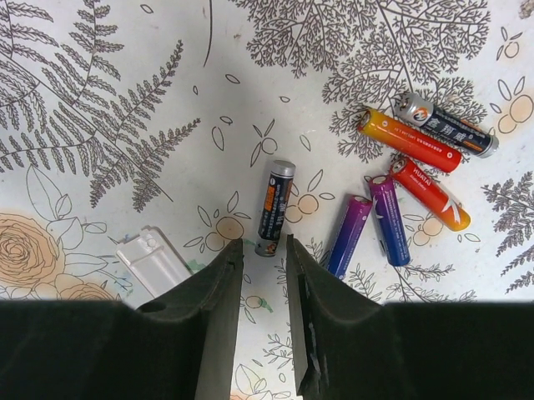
The longest measurement of the dark battery located at (418,112) is around 4 centimetres.
The distance from the camera to the dark battery located at (418,112) comes out to 12 centimetres.
